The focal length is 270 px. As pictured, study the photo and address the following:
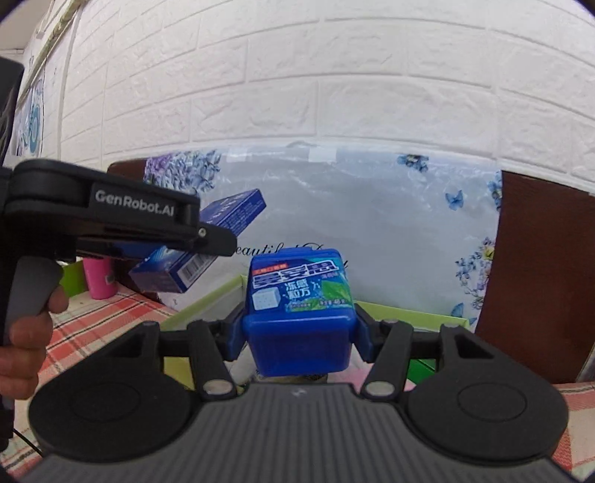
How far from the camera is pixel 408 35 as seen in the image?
0.225 metres

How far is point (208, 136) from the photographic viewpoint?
0.356m

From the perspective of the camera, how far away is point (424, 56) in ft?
0.743

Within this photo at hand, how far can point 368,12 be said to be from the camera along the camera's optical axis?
232 millimetres

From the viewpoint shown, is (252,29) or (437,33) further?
(252,29)

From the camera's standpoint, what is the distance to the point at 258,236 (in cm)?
32.9

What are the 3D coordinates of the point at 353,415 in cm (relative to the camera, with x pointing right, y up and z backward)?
(1.1, -3.6, -4.7)

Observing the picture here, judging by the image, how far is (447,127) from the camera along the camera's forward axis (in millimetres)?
240

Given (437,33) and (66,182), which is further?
(437,33)

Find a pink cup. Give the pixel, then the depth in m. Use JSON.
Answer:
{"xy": [99, 279], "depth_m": 0.434}

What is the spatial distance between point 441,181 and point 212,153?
10.72 inches

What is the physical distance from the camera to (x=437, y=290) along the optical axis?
0.259 meters

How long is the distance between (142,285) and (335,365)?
0.441ft

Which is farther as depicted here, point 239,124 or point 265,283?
point 239,124

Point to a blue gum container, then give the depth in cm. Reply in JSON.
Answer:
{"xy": [298, 312], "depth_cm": 11.2}

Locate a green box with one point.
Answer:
(409, 316)

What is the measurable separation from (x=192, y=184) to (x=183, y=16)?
30.9 centimetres

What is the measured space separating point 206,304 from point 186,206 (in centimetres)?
21.2

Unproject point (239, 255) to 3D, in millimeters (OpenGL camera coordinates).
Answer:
(-75, -20, -348)

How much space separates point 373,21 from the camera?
234 millimetres
